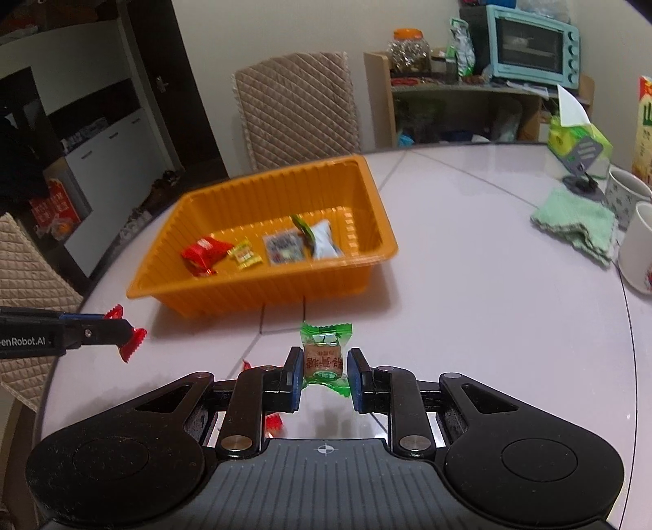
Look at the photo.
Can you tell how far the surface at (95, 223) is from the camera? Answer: 1783 mm
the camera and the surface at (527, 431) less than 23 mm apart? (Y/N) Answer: N
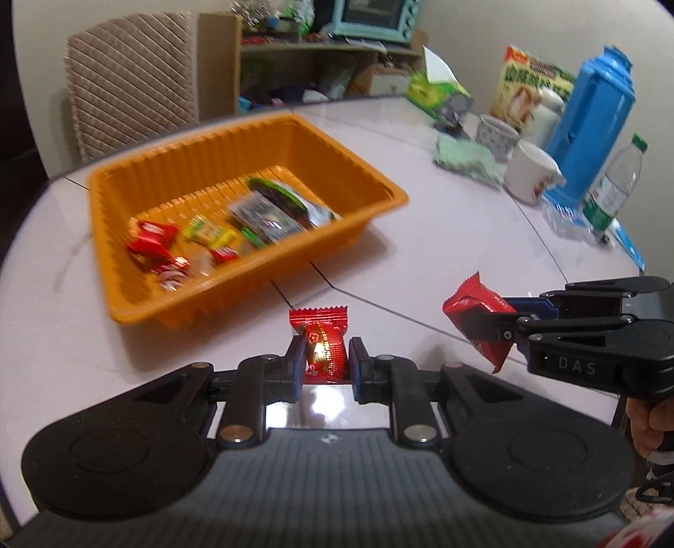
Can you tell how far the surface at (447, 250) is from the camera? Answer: 357 mm
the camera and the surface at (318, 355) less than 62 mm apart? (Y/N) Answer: N
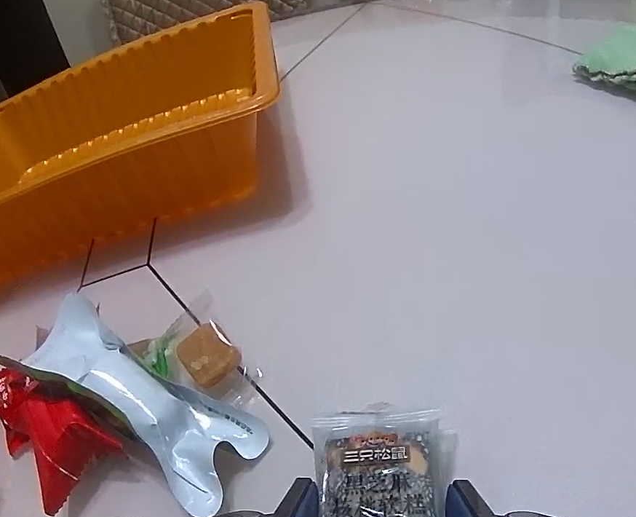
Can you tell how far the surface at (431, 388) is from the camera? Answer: 200 mm
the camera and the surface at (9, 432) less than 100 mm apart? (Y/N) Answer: N
